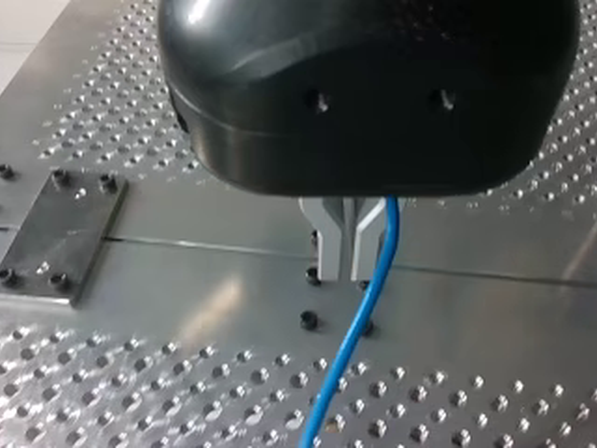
**Question:** Depth check: which is nearer the camera, pixel <512, 387> or pixel <484, 226>? Tell me briefly.
**Answer:** Pixel <512, 387>, it seems.

**Question:** depth of pixel <168, 396>
A rough figure will do. Answer in a sentence.
**Answer:** The camera is 28 cm from pixel <168, 396>.

**Question:** I need to know if pixel <191, 323> is closer than 13 cm to the camera. Reply YES or NO.
**Answer:** NO

